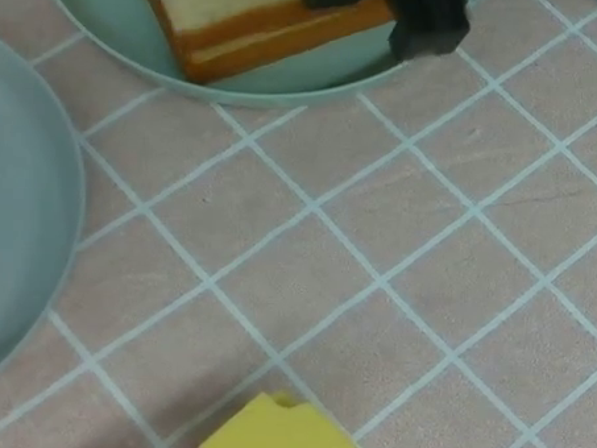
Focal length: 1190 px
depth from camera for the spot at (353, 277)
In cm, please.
47.2 centimeters.

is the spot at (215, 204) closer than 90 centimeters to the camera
Yep.

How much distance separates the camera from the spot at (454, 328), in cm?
Somewhere near 46.3 centimeters.

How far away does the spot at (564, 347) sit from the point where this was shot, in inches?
The spot at (564, 347) sits about 18.2 inches away.

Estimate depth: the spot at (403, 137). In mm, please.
Roughly 499 millimeters from the viewpoint.

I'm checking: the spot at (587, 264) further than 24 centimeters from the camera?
Yep.

